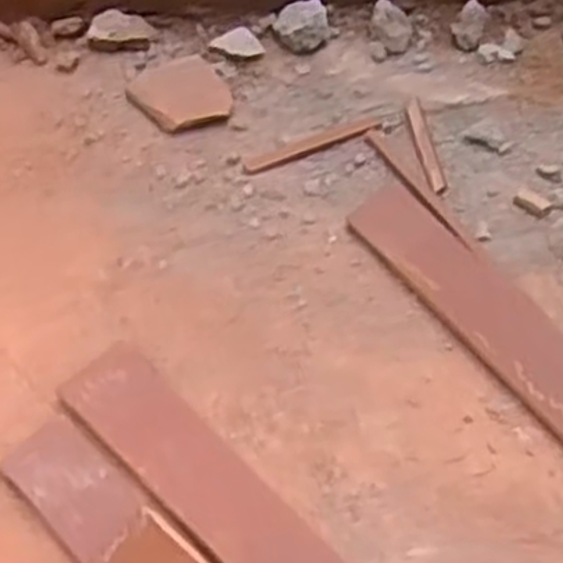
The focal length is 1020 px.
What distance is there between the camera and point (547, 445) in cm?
69.5

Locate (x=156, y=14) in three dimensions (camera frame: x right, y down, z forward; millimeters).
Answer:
(-114, -243, 925)

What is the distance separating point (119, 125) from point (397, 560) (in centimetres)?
43.0

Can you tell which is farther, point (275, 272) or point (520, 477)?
point (275, 272)

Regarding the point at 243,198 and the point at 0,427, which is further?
the point at 243,198

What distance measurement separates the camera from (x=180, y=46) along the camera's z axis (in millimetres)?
920

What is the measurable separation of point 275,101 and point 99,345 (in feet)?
0.885

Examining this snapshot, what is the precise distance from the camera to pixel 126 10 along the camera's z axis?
91.7 cm

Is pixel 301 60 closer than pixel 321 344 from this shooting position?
No

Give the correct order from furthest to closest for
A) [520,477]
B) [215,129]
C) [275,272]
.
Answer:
[215,129] → [275,272] → [520,477]

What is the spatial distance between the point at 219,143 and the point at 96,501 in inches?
12.78

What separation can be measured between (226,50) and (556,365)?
0.406 m

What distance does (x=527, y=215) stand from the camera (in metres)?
0.806

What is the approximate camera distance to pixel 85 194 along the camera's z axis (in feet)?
2.729

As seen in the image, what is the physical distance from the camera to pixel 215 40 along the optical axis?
912mm

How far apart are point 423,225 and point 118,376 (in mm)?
260

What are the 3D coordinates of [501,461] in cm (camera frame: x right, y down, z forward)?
(14.8, 12.0, 69.3)

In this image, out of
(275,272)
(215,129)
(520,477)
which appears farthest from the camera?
(215,129)

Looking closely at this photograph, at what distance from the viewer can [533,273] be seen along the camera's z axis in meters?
0.777

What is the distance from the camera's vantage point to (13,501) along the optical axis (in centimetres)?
68.5

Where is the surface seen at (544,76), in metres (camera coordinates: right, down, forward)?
(0.228, -0.178, 0.882)

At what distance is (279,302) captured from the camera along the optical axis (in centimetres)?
77.0

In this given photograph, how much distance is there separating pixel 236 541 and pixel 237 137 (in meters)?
0.354
